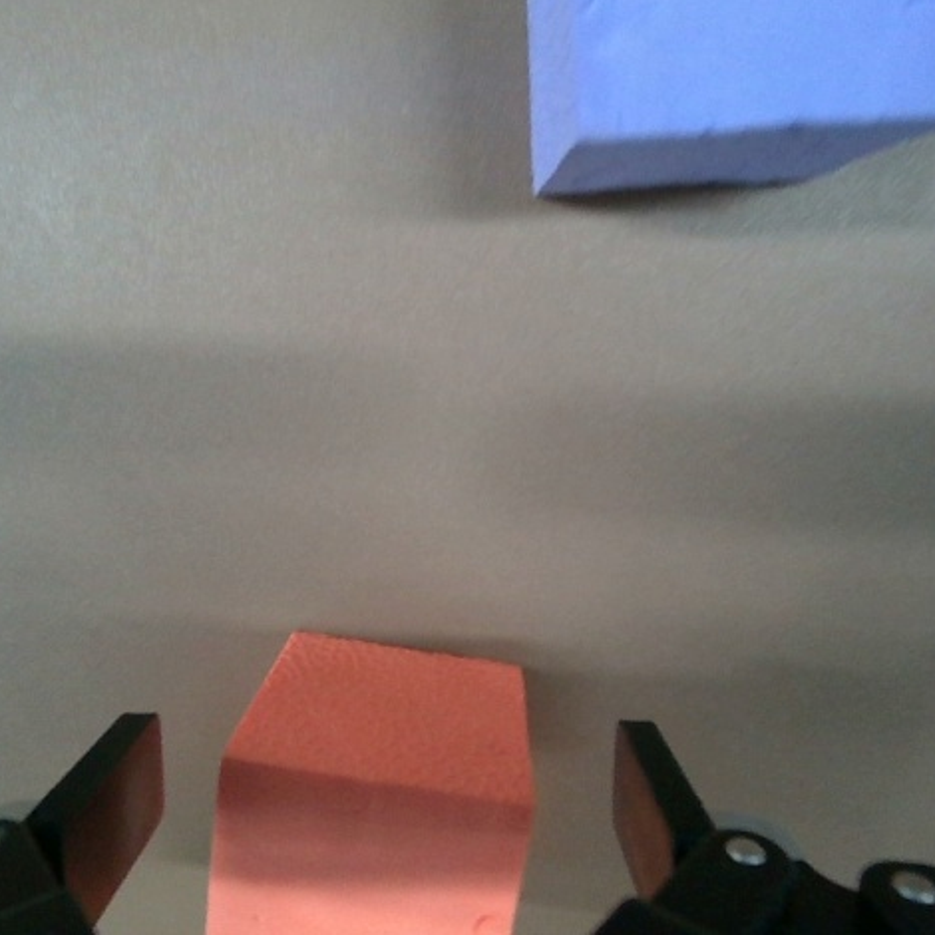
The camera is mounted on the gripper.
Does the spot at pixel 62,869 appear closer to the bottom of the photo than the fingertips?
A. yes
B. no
A.

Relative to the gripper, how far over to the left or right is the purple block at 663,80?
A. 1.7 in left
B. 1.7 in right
B.

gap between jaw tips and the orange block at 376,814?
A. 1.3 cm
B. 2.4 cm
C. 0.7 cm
B.

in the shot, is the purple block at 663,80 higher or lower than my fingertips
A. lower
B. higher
B.

